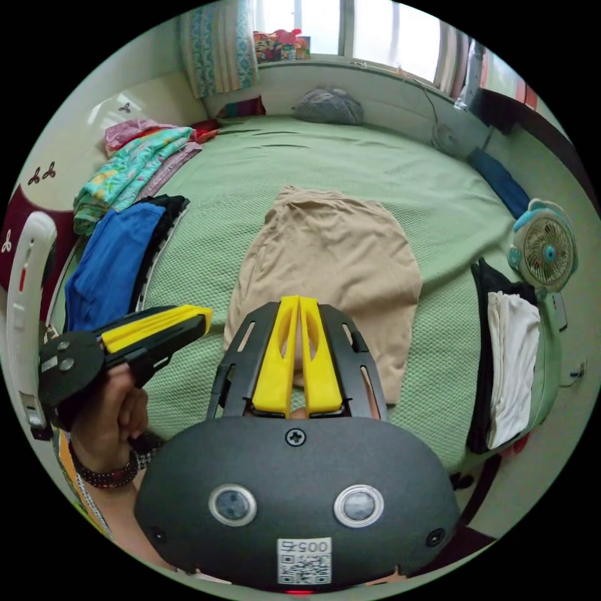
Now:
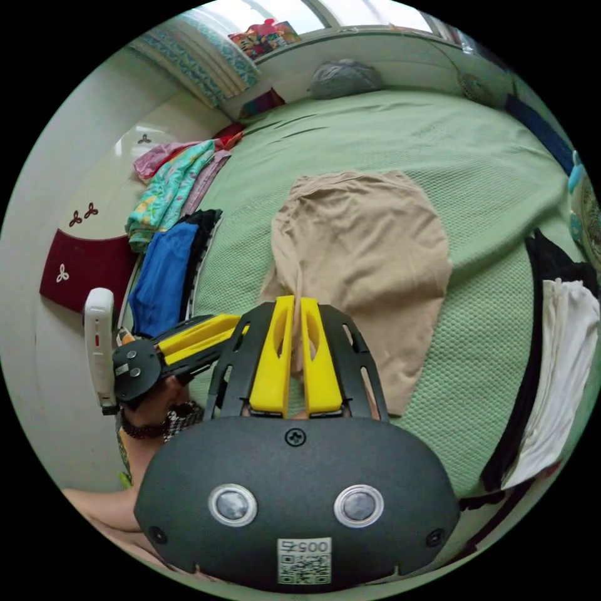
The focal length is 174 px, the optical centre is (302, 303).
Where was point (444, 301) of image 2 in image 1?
[417, 307]
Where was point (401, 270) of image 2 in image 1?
[385, 280]
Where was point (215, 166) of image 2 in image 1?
[184, 156]
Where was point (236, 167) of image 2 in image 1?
[207, 162]
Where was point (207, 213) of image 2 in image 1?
[174, 199]
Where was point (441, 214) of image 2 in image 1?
[409, 241]
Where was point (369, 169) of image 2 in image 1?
[349, 194]
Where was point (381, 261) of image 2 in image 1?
[368, 272]
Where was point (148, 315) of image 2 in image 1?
[84, 311]
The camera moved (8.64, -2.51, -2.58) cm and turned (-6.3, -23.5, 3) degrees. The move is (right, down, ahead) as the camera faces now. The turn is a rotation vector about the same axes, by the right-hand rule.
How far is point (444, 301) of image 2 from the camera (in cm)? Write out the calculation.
Same point in image 1: (417, 307)
Lens distortion: too large to triangulate
Depth by eye ≈ 17.7 cm
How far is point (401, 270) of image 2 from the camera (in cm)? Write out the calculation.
Same point in image 1: (385, 280)
Lens distortion: too large to triangulate
Depth by eye ≈ 19.9 cm
